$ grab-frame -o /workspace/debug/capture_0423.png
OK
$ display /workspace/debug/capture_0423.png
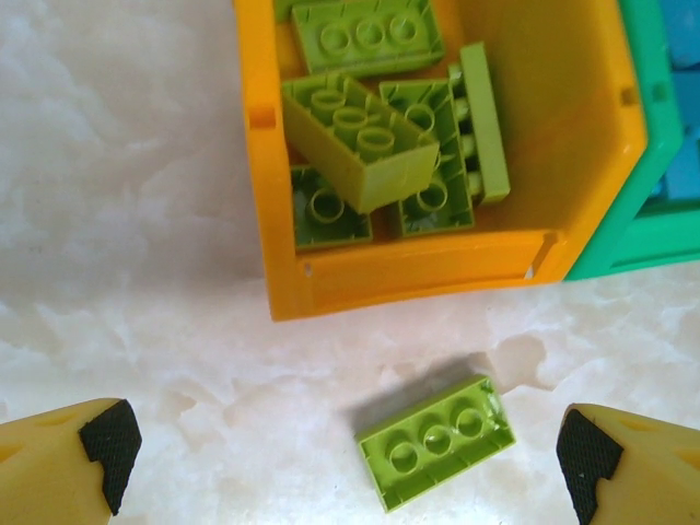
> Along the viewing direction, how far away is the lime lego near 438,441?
~18.4 cm.
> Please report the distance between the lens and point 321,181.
~17.2 cm.
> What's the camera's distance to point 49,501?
~6.9 cm.
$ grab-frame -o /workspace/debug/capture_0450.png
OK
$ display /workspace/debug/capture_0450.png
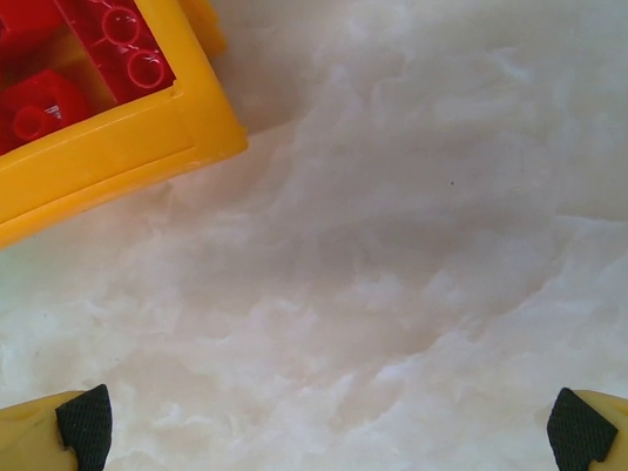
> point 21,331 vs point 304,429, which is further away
Point 21,331.
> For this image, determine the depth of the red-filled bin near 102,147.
~15.1 cm.
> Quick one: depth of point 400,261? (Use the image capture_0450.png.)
~16.9 cm.
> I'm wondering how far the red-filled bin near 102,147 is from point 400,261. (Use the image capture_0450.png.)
~10.9 cm.
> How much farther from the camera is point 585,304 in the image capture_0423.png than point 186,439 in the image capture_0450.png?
3.6 cm.
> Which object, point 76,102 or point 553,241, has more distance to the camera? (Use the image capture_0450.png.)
Point 76,102.
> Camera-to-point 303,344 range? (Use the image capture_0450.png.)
~17.2 cm.
